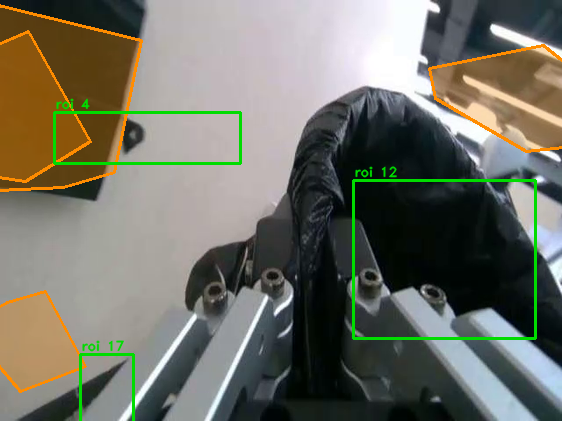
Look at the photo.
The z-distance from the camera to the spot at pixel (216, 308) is 0.086 m.
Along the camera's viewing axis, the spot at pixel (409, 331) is 0.069 m out.
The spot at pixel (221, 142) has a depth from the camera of 0.736 m.
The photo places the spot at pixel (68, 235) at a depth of 0.462 m.
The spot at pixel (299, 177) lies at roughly 0.128 m from the camera.
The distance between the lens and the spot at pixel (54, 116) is 0.361 m.
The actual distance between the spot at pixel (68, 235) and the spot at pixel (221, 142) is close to 0.375 m.
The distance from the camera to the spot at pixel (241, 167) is 0.863 m.
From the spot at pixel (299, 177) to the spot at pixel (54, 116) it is 0.387 m.
